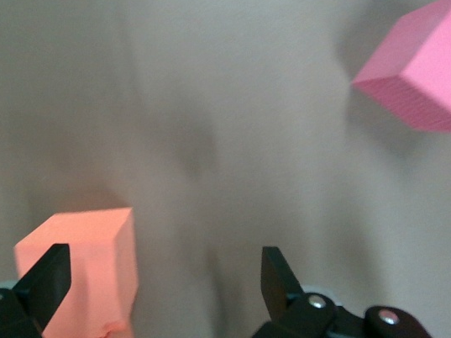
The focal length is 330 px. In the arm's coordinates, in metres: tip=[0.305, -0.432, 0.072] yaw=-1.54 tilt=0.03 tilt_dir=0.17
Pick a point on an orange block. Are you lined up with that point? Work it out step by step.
Orange block: pixel (88, 257)
Going straight down, the gripper lands at: (174, 215)
Offset right in the picture ≈ -0.045 m
Offset up in the picture ≈ -0.005 m
Picture right, in the arm's axes = (cos(yaw), sin(yaw)) = (cos(-1.54), sin(-1.54)) = (0.031, -1.000)
Picture up, in the arm's axes = (-sin(yaw), cos(yaw)) = (1.000, 0.031)
Move = offset right × picture right + offset up × picture up = -0.045 × (0.031, -1.000) + (-0.005) × (1.000, 0.031) = (-0.006, 0.045) m
New position = tip + move = (0.305, -0.432) + (-0.006, 0.045) = (0.299, -0.387) m
Length of the move = √((-0.006)² + 0.045²) = 0.045 m
Lined up (within 0.02 m)? 0.045 ≥ 0.02, so no
